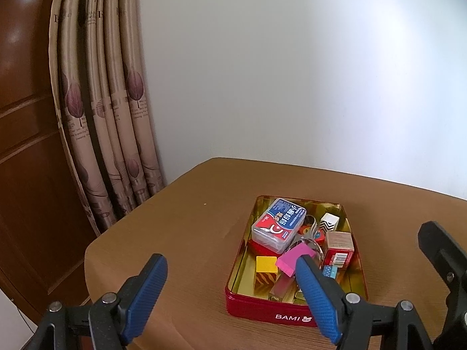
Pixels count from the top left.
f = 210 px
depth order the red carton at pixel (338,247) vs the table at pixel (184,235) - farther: the table
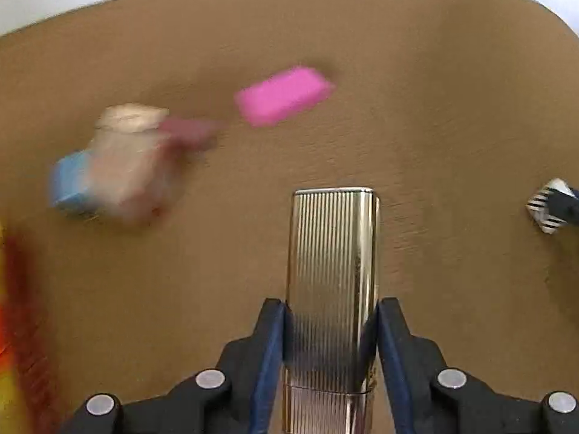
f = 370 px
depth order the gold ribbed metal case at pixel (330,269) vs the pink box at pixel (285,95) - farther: the pink box
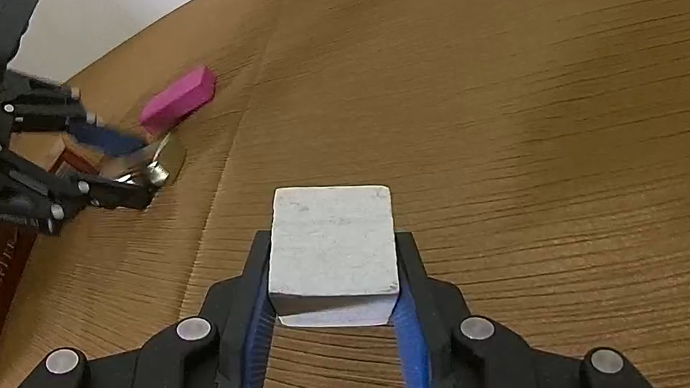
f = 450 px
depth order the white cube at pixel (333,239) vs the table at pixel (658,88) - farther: the table
